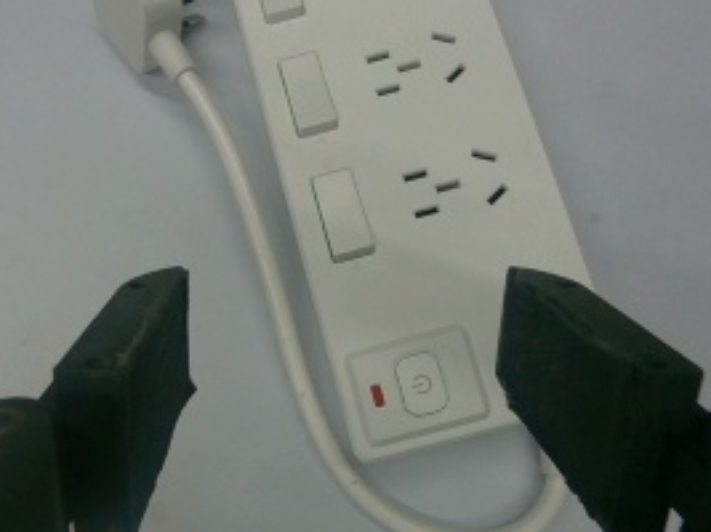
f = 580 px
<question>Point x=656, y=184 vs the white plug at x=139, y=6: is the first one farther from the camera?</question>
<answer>Yep.</answer>
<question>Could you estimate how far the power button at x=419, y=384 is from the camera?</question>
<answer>Approximately 17.7 centimeters.</answer>
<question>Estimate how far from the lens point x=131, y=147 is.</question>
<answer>Around 21.6 centimeters.</answer>
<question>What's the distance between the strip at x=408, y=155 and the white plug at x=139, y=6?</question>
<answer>Around 10.3 centimeters.</answer>
